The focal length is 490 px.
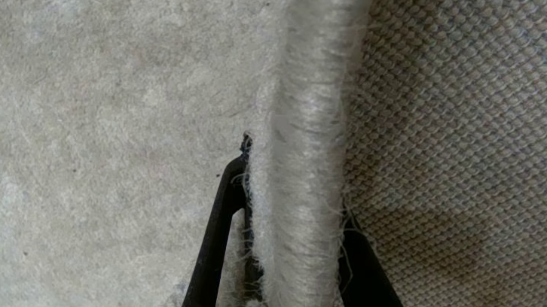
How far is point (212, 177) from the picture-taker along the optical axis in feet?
0.941

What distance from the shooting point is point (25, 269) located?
1.217 ft

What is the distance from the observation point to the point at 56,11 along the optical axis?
0.257 m

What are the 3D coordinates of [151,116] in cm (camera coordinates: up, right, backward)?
(2.1, -6.9, -27.6)

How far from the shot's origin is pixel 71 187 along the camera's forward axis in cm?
31.7

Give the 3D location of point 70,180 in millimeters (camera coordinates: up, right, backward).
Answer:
(-17, -132, -313)

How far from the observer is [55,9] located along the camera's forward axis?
0.257 m

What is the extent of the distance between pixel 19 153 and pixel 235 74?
16.2 cm

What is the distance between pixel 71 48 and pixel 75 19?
16mm

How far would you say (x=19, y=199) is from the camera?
333 millimetres

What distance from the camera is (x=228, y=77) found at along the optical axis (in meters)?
0.256

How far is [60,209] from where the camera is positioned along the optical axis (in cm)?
32.8

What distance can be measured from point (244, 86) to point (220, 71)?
0.014 metres

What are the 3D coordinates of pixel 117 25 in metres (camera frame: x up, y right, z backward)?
(0.066, -0.080, -0.254)

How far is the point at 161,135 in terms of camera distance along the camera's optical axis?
0.922ft

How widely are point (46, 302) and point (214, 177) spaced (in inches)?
8.44

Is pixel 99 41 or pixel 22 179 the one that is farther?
pixel 22 179

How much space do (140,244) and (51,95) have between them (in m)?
0.114

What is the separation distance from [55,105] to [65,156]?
0.036 metres
